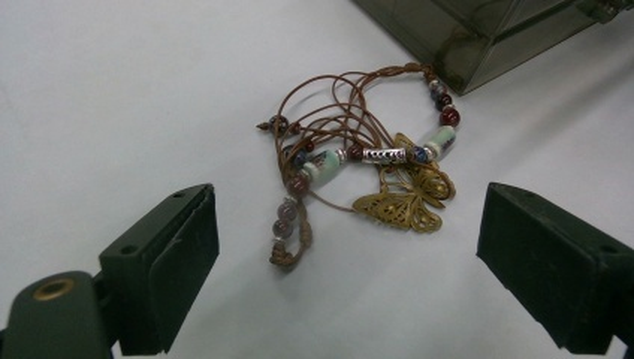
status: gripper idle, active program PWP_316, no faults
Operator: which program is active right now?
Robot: The active program is PWP_316.
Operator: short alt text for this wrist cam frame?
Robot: Beaded cord jewelry between gripper jaws
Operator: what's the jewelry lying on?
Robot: A plain white surface
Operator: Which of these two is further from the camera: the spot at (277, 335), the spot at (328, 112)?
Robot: the spot at (328, 112)
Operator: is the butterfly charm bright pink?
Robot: No, it's a brass-gold color.
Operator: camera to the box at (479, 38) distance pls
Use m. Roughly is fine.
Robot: 0.14m
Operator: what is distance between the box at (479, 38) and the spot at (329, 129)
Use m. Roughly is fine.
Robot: 0.08m
